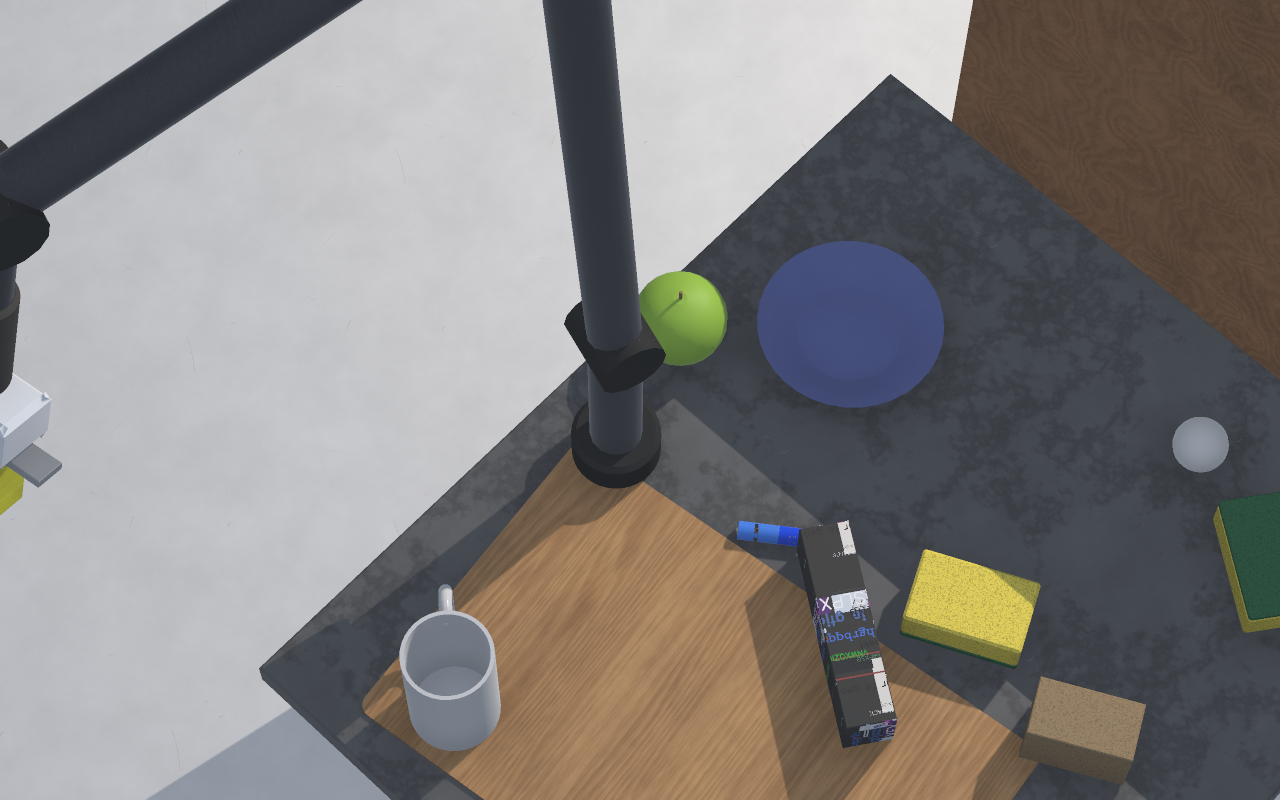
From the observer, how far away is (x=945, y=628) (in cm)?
235.5

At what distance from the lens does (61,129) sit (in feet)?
5.811

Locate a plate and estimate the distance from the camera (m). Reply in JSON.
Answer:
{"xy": [850, 324], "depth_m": 2.499}

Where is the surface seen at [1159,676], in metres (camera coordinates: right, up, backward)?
(0.390, -0.207, -2.376)

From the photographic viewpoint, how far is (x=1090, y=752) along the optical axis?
2.296 metres

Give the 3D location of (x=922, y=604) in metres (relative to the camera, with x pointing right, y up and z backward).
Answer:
(0.211, -0.152, -2.362)

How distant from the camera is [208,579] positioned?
3.085m

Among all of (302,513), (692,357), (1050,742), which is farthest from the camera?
(302,513)

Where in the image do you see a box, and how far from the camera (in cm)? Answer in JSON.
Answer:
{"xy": [846, 634], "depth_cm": 234.1}

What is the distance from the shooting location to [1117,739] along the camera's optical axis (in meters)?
2.295

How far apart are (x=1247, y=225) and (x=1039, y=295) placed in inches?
8.43

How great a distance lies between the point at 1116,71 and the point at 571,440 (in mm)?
559

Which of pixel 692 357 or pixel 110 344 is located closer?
pixel 692 357

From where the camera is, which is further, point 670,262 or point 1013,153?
point 670,262

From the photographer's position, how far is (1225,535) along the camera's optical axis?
239.9 cm

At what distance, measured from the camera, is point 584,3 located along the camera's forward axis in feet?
5.985

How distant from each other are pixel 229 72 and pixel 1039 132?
1.162 m

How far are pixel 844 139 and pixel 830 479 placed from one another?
0.303m

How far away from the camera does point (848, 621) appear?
2.345 meters
